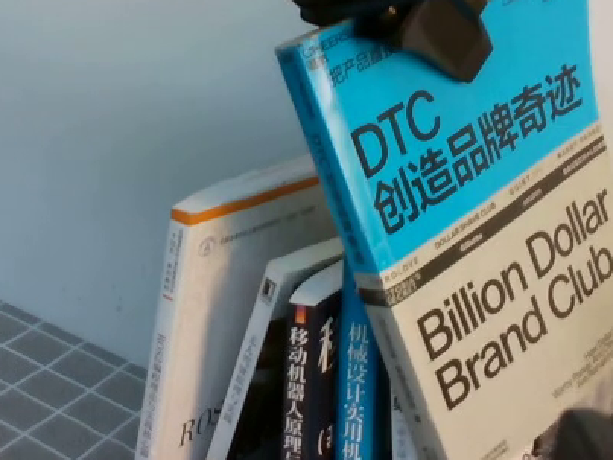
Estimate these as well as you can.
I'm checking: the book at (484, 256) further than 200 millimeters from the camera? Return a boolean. true
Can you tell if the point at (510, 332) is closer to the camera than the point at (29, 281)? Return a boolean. true
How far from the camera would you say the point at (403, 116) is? about 400 millimeters
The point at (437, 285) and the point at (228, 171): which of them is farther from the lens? the point at (228, 171)
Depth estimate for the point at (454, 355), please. about 439 millimeters
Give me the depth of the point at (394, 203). about 403 millimeters
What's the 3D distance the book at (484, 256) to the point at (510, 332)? about 45 millimeters
